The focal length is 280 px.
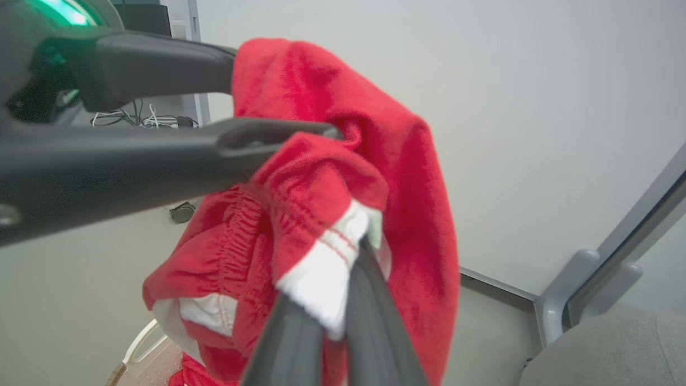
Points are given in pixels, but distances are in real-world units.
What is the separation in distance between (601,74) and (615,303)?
0.468 meters

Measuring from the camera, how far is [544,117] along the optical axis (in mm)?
449

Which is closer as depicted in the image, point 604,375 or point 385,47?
point 604,375

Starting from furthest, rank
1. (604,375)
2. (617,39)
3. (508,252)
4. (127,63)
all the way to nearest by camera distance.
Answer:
(508,252) → (617,39) → (604,375) → (127,63)

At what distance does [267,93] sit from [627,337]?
44.7 centimetres

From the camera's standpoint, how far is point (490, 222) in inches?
22.64

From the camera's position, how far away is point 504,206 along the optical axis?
54.8 centimetres

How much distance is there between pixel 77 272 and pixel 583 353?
952 mm

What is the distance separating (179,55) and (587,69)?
54.3 cm

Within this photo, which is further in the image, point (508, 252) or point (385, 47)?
point (508, 252)

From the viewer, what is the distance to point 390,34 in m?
0.484

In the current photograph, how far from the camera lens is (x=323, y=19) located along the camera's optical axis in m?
0.517

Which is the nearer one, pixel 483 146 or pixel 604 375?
pixel 604 375

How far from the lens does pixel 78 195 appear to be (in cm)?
4.3

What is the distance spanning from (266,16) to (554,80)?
1.795ft

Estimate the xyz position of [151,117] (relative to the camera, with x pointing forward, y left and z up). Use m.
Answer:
(1.218, 0.883, 0.350)

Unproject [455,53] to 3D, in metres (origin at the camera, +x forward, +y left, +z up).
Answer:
(0.458, -0.190, 0.236)

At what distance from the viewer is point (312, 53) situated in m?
0.080

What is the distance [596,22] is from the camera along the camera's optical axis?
368mm

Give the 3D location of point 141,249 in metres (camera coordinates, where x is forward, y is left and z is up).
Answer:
(0.674, 0.516, -0.144)

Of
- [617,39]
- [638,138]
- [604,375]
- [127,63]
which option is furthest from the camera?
[638,138]

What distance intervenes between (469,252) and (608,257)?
0.831ft

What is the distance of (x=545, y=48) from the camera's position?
1.331 feet
